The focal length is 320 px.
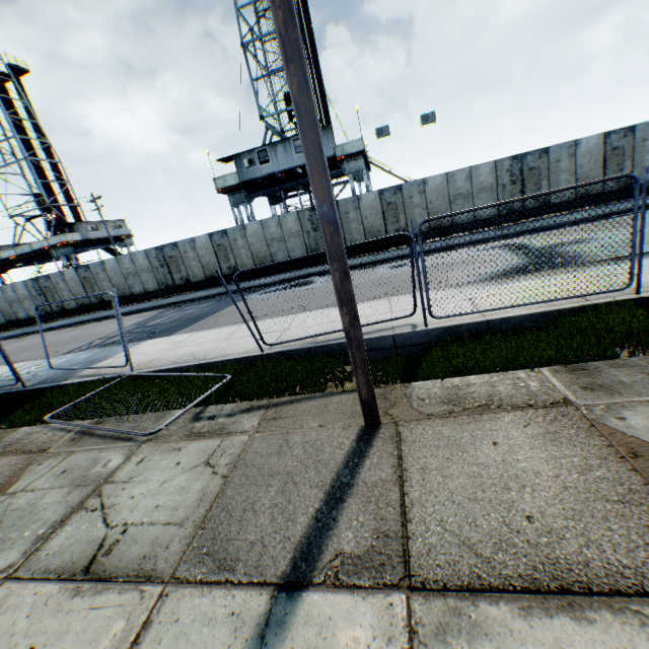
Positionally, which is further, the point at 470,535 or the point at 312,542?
the point at 312,542

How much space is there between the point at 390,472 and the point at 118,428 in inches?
196

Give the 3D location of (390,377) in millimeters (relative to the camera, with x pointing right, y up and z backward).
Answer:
(1107, -888, -5410)

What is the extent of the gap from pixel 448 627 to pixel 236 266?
21.2m

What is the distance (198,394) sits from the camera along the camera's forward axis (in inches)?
250

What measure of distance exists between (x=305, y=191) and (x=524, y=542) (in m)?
33.7

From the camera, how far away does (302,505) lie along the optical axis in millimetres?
3266

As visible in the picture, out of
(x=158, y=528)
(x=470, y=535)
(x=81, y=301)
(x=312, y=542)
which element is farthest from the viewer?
(x=81, y=301)

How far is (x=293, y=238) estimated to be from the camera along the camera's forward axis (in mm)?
20141

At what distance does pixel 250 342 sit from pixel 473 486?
21.8 feet

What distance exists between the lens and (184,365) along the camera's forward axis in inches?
321

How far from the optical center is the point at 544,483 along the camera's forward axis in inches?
114

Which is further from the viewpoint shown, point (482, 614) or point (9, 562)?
point (9, 562)

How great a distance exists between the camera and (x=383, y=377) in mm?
5637

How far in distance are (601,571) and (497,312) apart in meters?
5.21

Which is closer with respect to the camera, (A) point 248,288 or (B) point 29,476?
(B) point 29,476

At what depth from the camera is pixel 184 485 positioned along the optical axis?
396 centimetres

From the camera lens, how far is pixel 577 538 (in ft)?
7.89

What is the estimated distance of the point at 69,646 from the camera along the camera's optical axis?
252 centimetres

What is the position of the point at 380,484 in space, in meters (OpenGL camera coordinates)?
(0.57, -1.62, -3.29)

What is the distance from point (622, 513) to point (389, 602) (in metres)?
1.91

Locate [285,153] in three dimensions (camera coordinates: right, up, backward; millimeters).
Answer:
(-2626, 11494, -21828)

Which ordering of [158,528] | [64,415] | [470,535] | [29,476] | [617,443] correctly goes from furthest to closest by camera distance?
[64,415] → [29,476] → [158,528] → [617,443] → [470,535]
